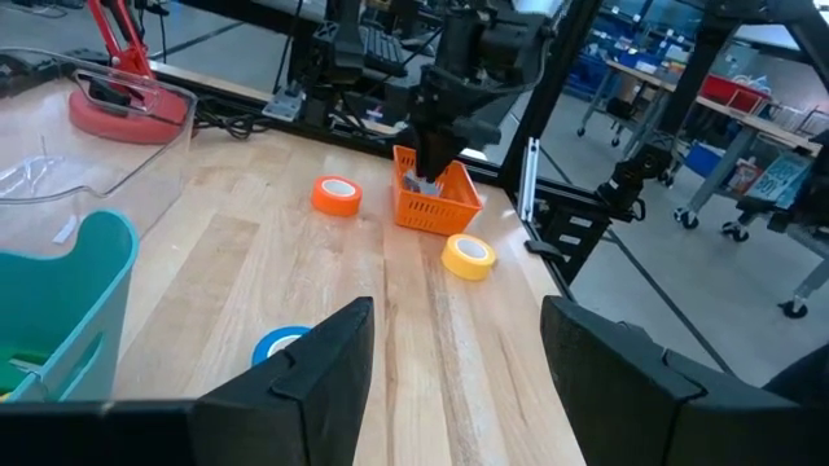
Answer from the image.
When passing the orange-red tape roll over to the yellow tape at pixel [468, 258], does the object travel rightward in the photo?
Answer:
yes
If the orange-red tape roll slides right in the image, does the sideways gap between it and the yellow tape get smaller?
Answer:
yes
